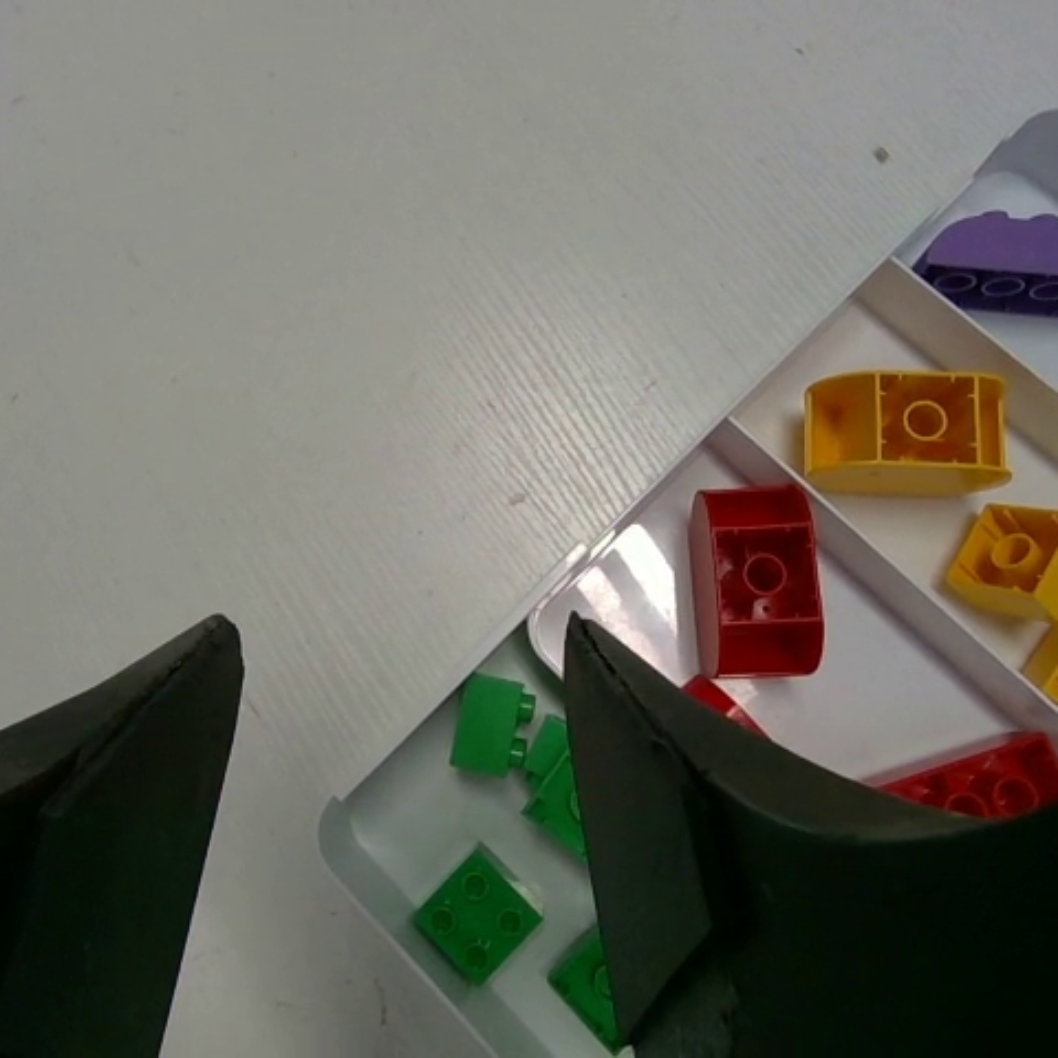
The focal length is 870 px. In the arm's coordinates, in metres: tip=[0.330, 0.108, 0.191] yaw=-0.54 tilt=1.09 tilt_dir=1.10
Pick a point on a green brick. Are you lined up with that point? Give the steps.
Green brick: at (580, 975)
Where the gripper would land if it went straight down: (467, 678)
Offset right in the image ≈ 0.038 m
Offset up in the image ≈ -0.098 m
Image right, in the arm's axes = (cos(yaw), sin(yaw)) = (cos(-0.54), sin(-0.54)) = (0.858, -0.514)
Image up, in the arm's axes = (-sin(yaw), cos(yaw)) = (0.514, 0.858)
Move = offset right · image right + offset up · image up = 0.038 · (0.858, -0.514) + (-0.098) · (0.514, 0.858) = (-0.018, -0.104) m
Goal = tip + move = (0.330, 0.108) + (-0.018, -0.104) = (0.312, 0.004) m
Distance to move = √((-0.018)² + (-0.104)²) = 0.106 m
Lined up (within 0.02 m)? 0.106 ≥ 0.02, so no
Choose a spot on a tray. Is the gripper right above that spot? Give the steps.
Tray: at (918, 677)
Where the gripper would land if it went straight down: (467, 678)
Offset right in the image ≈ 0.156 m
Offset up in the image ≈ 0.003 m
Image right, in the arm's axes = (cos(yaw), sin(yaw)) = (cos(-0.54), sin(-0.54)) = (0.858, -0.514)
Image up, in the arm's axes = (-sin(yaw), cos(yaw)) = (0.514, 0.858)
Move = offset right · image right + offset up · image up = 0.156 · (0.858, -0.514) + 0.003 · (0.514, 0.858) = (0.135, -0.078) m
Goal = tip + move = (0.330, 0.108) + (0.135, -0.078) = (0.465, 0.030) m
Distance to move = √(0.135² + (-0.078)²) = 0.156 m
Lined up (within 0.02 m)? 0.156 ≥ 0.02, so no
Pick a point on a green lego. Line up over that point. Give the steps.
Green lego: at (483, 913)
Where the gripper would land if it went straight down: (467, 678)
Offset right in the image ≈ 0.005 m
Offset up in the image ≈ -0.077 m
Image right, in the arm's axes = (cos(yaw), sin(yaw)) = (cos(-0.54), sin(-0.54)) = (0.858, -0.514)
Image up, in the arm's axes = (-sin(yaw), cos(yaw)) = (0.514, 0.858)
Move = offset right · image right + offset up · image up = 0.005 · (0.858, -0.514) + (-0.077) · (0.514, 0.858) = (-0.035, -0.069) m
Goal = tip + move = (0.330, 0.108) + (-0.035, -0.069) = (0.295, 0.039) m
Distance to move = √((-0.035)² + (-0.069)²) = 0.077 m
Already lined up (within 0.02 m)? 0.077 ≥ 0.02, so no
